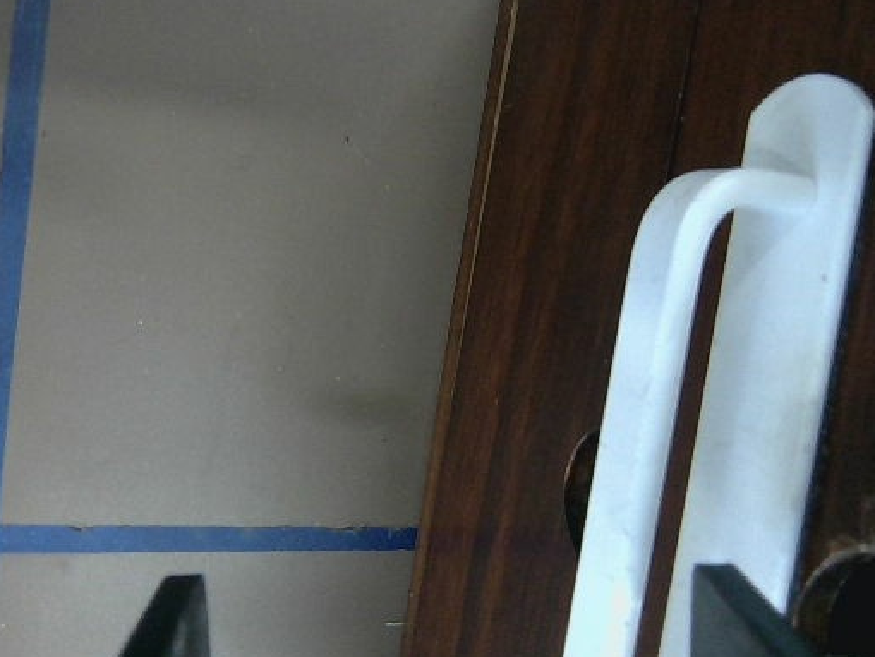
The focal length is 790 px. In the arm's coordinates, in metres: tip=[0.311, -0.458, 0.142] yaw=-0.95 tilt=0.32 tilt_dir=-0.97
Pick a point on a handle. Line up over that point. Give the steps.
Handle: pixel (798, 184)
Where the gripper would land: (293, 413)
Gap right in the picture ≈ 0.068 m
Gap up in the picture ≈ 0.080 m
Picture right, in the arm's axes = (cos(yaw), sin(yaw)) = (cos(-0.95), sin(-0.95)) = (0.582, -0.813)
Picture up, in the arm's axes = (-sin(yaw), cos(yaw)) = (0.813, 0.582)
Move = gap right × picture right + gap up × picture up = 0.068 × (0.582, -0.813) + 0.080 × (0.813, 0.582) = (0.105, -0.009) m
New position = tip + move = (0.311, -0.458) + (0.105, -0.009) = (0.416, -0.467) m
Length of the move = √(0.105² + (-0.009)²) = 0.105 m
Lined up already (within 0.02 m)? 0.105 ≥ 0.02, so no
